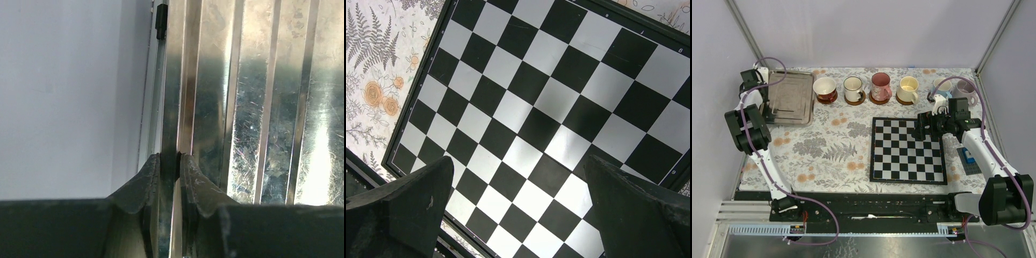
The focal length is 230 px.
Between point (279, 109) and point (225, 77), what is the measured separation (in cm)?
4.6

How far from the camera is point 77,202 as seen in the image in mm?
34

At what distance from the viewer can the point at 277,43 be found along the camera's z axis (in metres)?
0.163

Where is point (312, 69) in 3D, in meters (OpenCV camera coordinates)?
(0.101, -0.043, 0.164)

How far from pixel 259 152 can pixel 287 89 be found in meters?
0.050

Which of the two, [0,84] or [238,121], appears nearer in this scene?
[238,121]

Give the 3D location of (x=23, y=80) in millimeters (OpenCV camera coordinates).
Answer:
(-167, -54, 262)

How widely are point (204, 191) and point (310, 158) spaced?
12.5cm

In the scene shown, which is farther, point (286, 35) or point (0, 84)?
point (0, 84)

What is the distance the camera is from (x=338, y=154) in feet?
0.547

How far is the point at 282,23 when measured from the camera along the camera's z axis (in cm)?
16.2

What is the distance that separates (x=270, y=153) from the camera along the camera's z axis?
169 millimetres

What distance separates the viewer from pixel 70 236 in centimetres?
3.1

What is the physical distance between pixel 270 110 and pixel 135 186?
0.396ft

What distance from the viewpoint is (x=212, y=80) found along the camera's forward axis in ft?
0.533

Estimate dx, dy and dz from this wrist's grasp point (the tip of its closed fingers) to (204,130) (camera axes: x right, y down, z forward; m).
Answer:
(0.022, -0.019, 0.016)

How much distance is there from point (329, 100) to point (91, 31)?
22.5 centimetres

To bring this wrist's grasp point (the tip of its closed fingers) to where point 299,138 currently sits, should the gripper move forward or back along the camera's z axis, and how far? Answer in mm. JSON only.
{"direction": "forward", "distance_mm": 19}

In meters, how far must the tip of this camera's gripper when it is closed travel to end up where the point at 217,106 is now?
0.050

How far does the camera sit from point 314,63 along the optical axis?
16.3 centimetres

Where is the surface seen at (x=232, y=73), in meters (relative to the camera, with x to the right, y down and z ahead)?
(0.043, -0.039, 0.163)

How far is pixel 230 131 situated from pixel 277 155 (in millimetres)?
40

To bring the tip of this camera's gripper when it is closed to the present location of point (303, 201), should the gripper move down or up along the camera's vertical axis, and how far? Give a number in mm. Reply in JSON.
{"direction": "down", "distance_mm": 35}

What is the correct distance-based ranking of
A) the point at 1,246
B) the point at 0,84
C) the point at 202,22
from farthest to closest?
the point at 0,84
the point at 202,22
the point at 1,246

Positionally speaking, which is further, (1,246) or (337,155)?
(337,155)

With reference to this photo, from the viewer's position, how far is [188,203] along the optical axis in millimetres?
73

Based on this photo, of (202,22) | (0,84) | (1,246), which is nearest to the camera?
(1,246)
